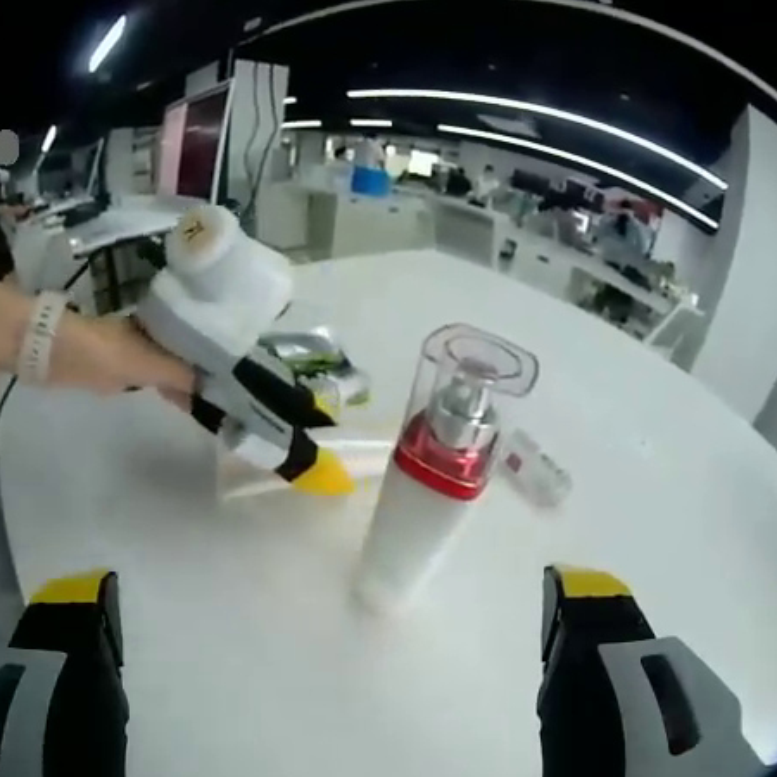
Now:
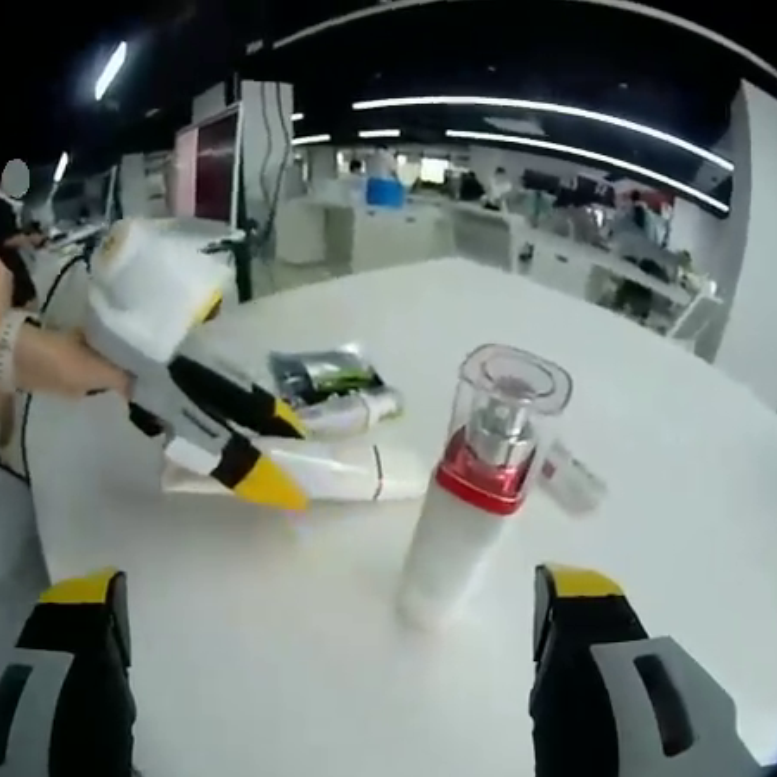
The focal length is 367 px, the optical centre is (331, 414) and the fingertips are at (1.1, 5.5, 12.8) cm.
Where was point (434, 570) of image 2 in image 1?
[391, 554]
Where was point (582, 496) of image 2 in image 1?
[548, 491]
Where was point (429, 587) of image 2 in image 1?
[386, 572]
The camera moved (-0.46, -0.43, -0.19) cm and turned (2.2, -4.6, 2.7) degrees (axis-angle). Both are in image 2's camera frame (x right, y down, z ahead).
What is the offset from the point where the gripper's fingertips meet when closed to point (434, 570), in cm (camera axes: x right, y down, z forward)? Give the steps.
In image 1: (391, 554)
Lens distortion: too large to triangulate
Estimated depth ≈ 15.6 cm
Right of the camera ≈ 4.8 cm
Down from the camera ≈ 7.3 cm
Offset = (right, down, depth) − fingertips = (4.8, 7.3, 15.6) − (1.1, 5.5, 12.8) = (3.7, 1.8, 2.8) cm
If I closed now, would that point be between the fingertips? no
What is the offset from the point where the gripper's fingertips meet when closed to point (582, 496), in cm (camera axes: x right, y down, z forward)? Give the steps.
In image 1: (548, 491)
Lens distortion: too large to triangulate
Estimated depth ≈ 25.0 cm
Right of the camera ≈ 21.2 cm
Down from the camera ≈ 6.9 cm
Offset = (right, down, depth) − fingertips = (21.2, 6.9, 25.0) − (1.1, 5.5, 12.8) = (20.1, 1.4, 12.2) cm
If I closed now, would that point be between the fingertips? no
